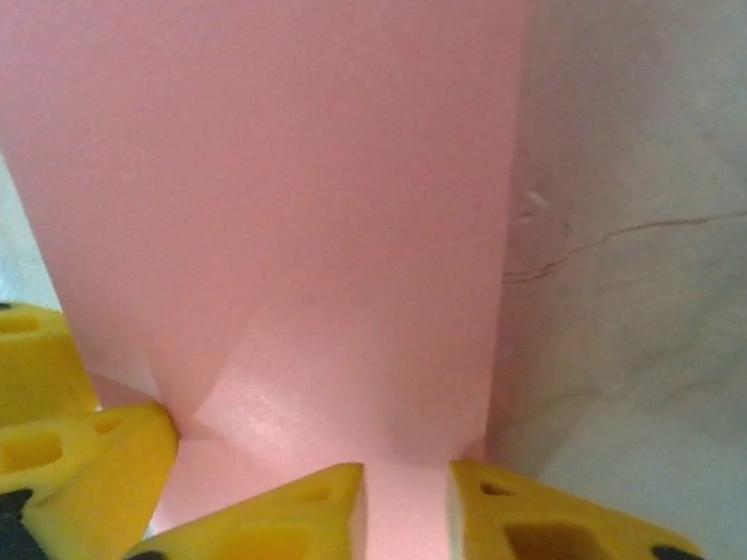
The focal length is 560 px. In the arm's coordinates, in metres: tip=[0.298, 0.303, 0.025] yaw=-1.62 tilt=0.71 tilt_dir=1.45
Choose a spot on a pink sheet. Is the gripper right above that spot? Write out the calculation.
Pink sheet: at (255, 135)
Spot straight below the gripper: (446, 456)
Error right in the image ≈ -0.032 m
Error up in the image ≈ 0.056 m
Image right, in the arm's axes = (cos(yaw), sin(yaw)) = (cos(-1.62), sin(-1.62)) = (-0.049, -0.999)
Image up, in the arm's axes = (-sin(yaw), cos(yaw)) = (0.999, -0.049)
Move = error right × image right + error up × image up = -0.032 × (-0.049, -0.999) + 0.056 × (0.999, -0.049) = (0.058, 0.029) m
New position = tip + move = (0.298, 0.303) + (0.058, 0.029) = (0.356, 0.332) m
Length of the move = √(0.058² + 0.029²) = 0.065 m
Lined up (within 0.02 m)? 0.065 ≥ 0.02, so no
